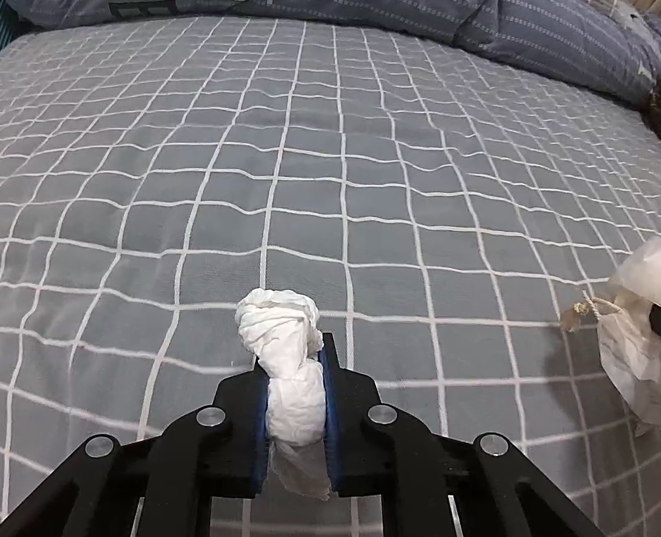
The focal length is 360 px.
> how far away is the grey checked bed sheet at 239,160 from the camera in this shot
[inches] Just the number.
10
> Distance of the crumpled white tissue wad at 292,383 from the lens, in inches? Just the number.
3
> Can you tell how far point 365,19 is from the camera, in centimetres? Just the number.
52
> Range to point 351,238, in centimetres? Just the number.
23
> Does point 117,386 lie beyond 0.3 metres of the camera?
no
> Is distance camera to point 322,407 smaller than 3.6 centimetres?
no
